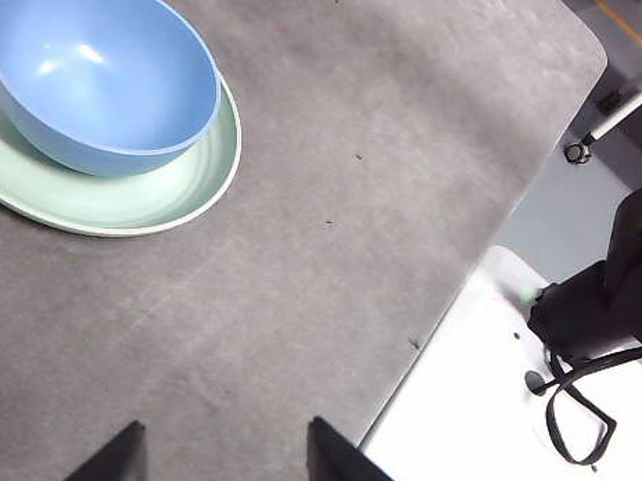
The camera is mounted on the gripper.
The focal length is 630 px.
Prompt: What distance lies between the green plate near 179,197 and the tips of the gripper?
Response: I estimate 30 cm.

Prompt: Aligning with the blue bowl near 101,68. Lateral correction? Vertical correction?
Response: Shift 9 cm left and 6 cm up.

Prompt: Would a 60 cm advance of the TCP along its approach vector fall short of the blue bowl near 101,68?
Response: nope

